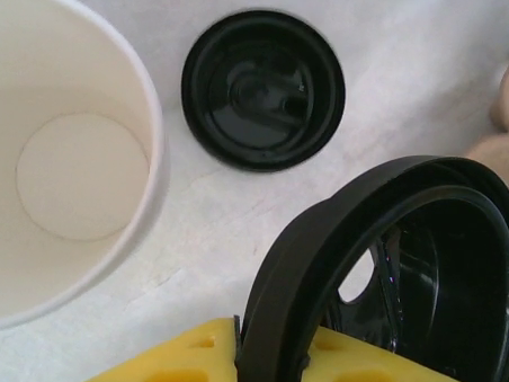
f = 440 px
**Question:** Give me the fingertip distance to the black lid at pixel (264, 87). Answer in centimeters. Round it.
**Answer:** The fingertips are 19 cm from the black lid at pixel (264, 87).

